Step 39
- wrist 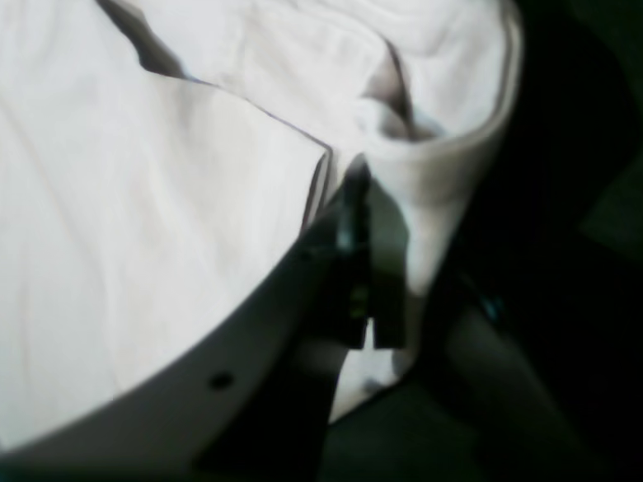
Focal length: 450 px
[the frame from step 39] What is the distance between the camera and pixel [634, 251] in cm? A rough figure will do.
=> 8cm
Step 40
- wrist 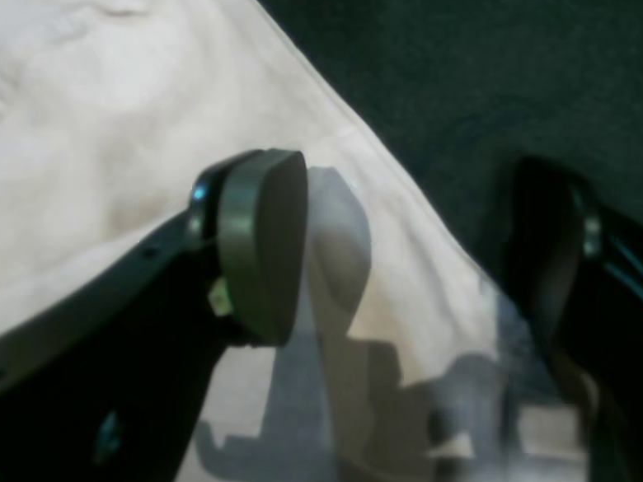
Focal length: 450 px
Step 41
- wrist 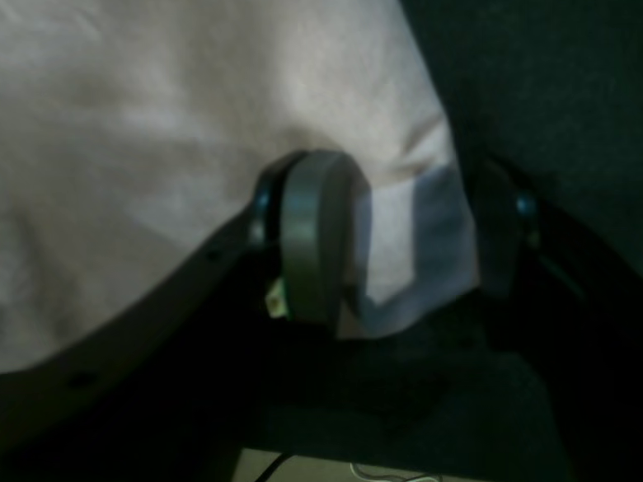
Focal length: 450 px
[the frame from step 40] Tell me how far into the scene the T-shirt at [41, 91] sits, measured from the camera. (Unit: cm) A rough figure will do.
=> 16cm
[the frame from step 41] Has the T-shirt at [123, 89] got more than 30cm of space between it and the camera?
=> no
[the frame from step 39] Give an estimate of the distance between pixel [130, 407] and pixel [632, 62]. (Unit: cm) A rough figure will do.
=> 10cm
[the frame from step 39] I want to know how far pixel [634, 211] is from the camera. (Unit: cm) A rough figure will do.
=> 8cm
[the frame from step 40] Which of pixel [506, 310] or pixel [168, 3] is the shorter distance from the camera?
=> pixel [506, 310]
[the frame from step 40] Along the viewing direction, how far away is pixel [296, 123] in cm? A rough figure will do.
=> 13cm
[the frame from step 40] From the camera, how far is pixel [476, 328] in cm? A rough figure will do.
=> 11cm
